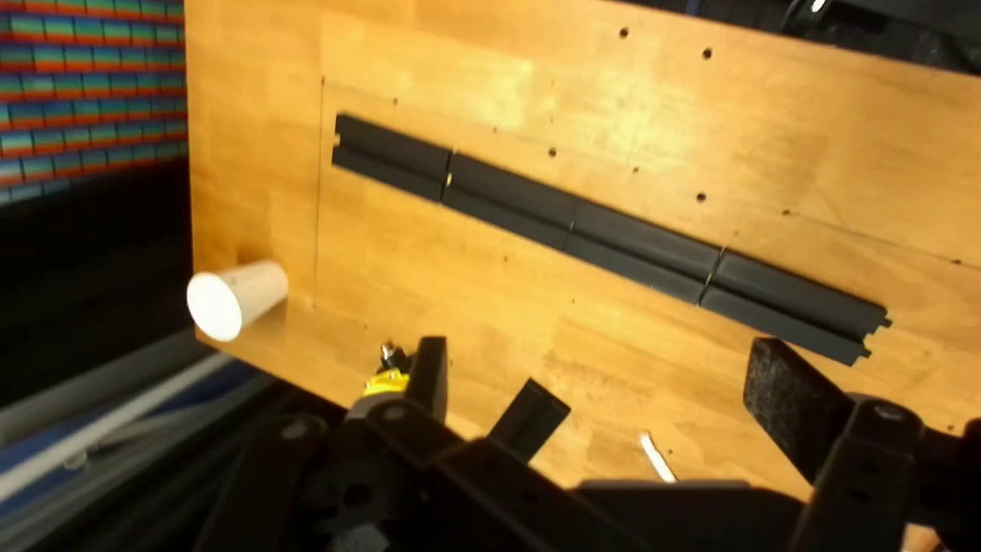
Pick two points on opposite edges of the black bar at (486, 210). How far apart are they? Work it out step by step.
Real span ≈ 15.5 cm
Edges: (443, 194), (564, 239)
Span in pixels = √((564 - 443)² + (239 - 194)²) = 129 px
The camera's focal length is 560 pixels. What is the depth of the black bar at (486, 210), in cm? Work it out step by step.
Depth = focal length · real span / span in pixels = 560 · 15.5 / 129 = 67.3 cm
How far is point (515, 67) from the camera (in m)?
0.589
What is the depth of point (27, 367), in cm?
87.4
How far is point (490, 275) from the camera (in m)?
0.691
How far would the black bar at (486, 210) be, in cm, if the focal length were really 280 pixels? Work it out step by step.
Depth = focal length · real span / span in pixels = 280 · 15.5 / 129 = 33.6 cm
